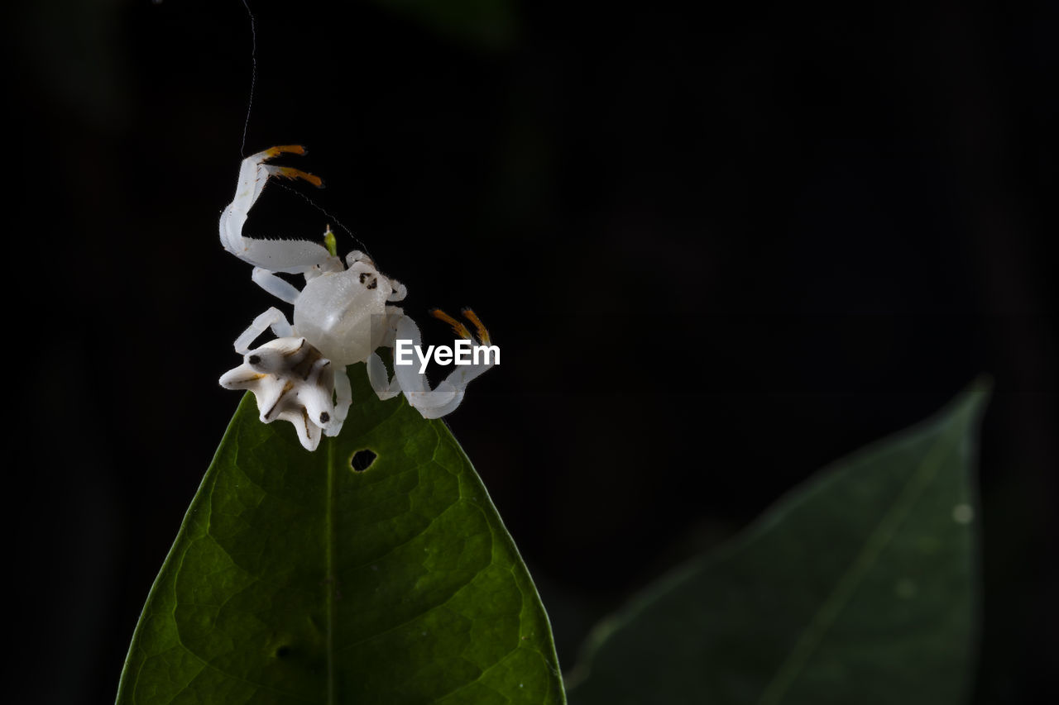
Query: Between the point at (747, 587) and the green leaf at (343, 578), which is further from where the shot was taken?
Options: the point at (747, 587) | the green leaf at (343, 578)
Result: the point at (747, 587)
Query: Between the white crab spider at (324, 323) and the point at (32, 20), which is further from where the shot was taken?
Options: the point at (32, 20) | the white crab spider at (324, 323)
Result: the point at (32, 20)
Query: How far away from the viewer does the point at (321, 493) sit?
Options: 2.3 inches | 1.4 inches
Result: 2.3 inches
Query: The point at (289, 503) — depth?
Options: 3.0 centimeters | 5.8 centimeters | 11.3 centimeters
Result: 5.8 centimeters
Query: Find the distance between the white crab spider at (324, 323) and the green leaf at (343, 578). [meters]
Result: 0.016 meters
